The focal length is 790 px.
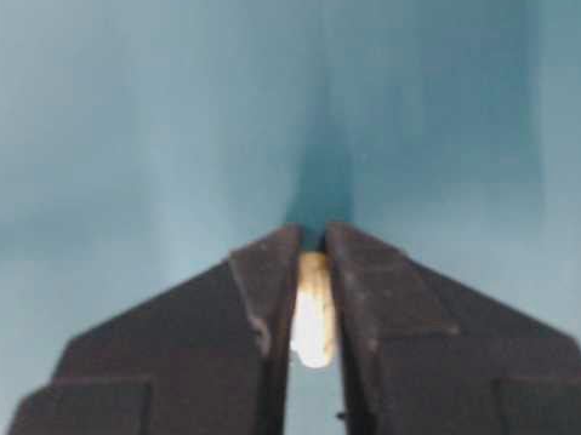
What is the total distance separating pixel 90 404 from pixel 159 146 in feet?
0.279

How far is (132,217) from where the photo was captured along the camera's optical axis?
16.2cm

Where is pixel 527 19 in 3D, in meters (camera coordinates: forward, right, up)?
(0.149, 0.045, 0.037)

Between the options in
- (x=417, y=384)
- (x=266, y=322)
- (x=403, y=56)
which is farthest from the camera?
(x=403, y=56)

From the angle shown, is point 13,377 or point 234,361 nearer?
point 234,361

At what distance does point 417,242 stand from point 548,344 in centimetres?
7.5

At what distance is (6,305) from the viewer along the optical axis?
0.168 metres

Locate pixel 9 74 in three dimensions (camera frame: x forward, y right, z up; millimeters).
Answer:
(156, -55, 28)

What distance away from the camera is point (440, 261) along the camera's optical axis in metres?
0.162

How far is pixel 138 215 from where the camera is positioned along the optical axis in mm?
162

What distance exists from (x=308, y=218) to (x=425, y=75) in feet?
0.120

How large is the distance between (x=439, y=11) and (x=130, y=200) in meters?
0.072

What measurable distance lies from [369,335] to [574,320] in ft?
0.269

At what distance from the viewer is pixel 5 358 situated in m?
0.172

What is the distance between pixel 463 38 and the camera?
150mm

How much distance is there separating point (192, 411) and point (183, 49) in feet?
0.299

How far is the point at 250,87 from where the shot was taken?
6.07 inches

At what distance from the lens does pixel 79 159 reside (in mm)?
159

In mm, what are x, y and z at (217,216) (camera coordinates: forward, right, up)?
(161, -15, 0)

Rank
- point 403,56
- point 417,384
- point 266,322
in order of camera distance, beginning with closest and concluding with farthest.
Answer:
point 417,384 → point 266,322 → point 403,56

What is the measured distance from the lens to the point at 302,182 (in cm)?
15.8

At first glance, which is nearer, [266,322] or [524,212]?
[266,322]
